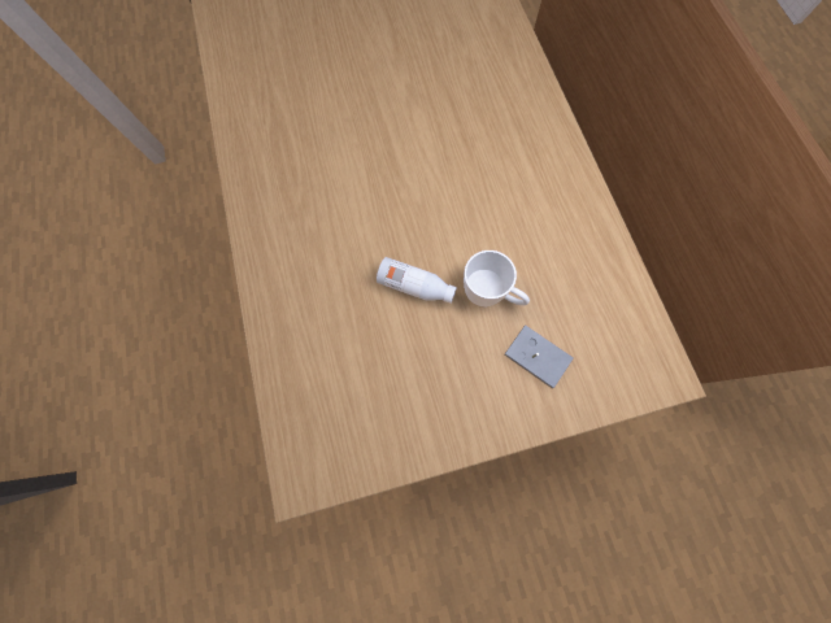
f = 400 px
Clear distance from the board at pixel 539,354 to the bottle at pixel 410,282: 12.5 cm
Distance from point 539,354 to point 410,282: 25.0 cm
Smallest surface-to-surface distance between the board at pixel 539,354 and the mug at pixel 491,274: 3.4 cm
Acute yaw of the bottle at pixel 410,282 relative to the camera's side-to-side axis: 21°
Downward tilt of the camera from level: 74°
